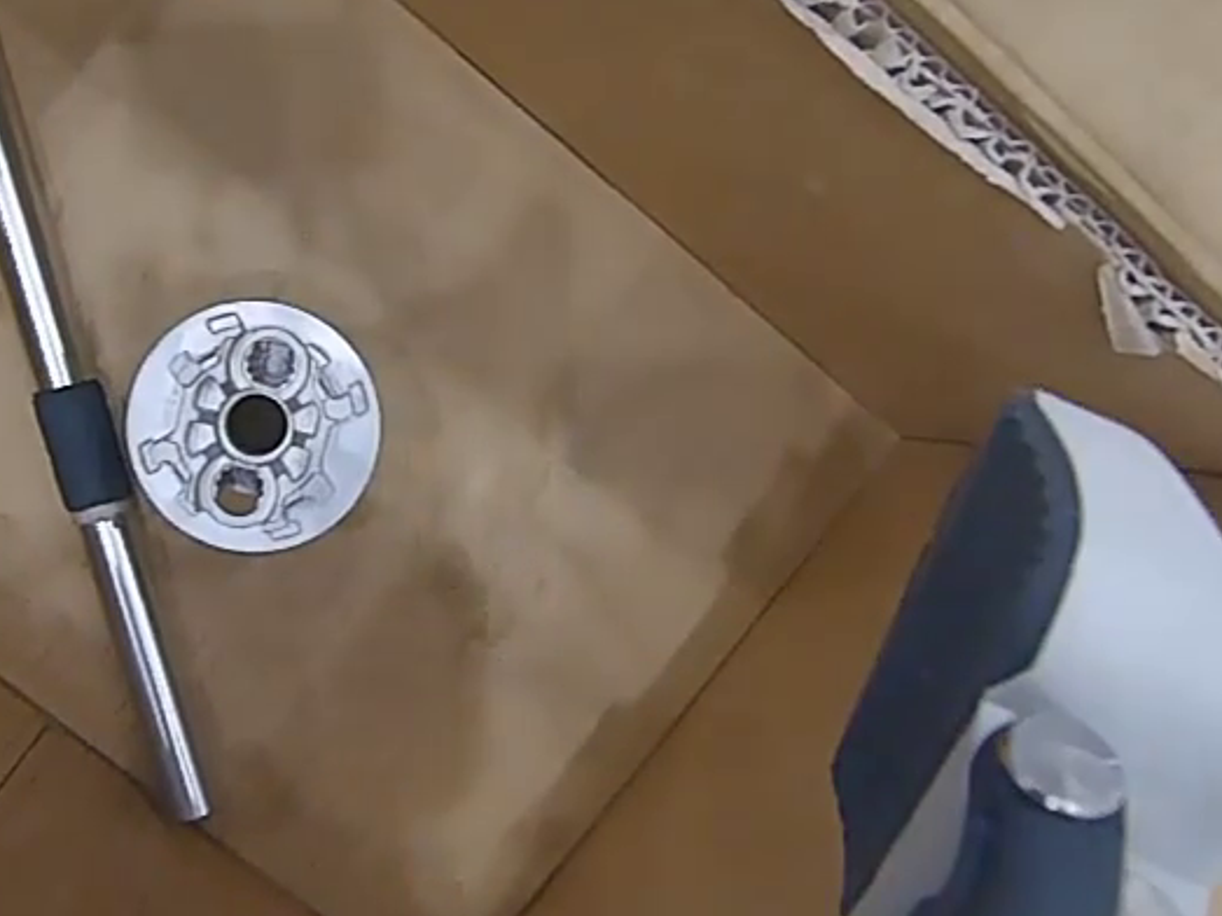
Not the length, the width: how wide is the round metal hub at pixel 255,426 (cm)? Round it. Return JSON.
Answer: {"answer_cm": 6}
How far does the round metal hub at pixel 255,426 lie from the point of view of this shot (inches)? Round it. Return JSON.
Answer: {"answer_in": 11}
